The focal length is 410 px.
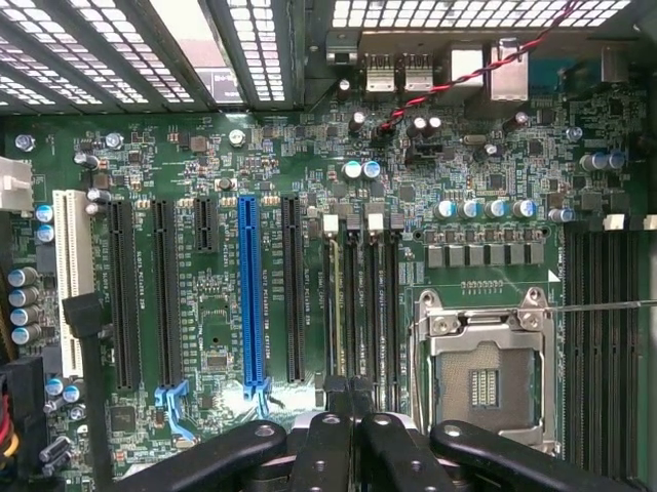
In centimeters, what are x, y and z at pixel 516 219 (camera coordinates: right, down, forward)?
(9.7, -1.6, 20.6)

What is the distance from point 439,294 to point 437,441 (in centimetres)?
11.5

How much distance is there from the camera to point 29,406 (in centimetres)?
18.3

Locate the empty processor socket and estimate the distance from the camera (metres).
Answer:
(488, 374), 0.205 metres

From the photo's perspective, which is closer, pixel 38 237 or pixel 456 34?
pixel 456 34

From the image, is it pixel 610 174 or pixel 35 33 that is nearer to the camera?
pixel 35 33

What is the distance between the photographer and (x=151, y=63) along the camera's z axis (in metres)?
0.14

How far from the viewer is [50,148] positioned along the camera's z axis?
192 mm

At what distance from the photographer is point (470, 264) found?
0.20m

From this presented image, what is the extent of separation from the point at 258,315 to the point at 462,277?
0.10 meters

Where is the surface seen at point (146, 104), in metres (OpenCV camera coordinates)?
(-0.083, -0.067, 0.183)

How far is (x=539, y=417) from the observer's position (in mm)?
208

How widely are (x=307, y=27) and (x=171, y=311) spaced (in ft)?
0.46

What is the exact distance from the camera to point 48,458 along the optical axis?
18.7cm

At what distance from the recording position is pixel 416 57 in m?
0.18

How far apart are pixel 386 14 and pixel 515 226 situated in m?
0.12

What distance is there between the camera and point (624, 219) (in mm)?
189

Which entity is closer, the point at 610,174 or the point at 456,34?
the point at 456,34
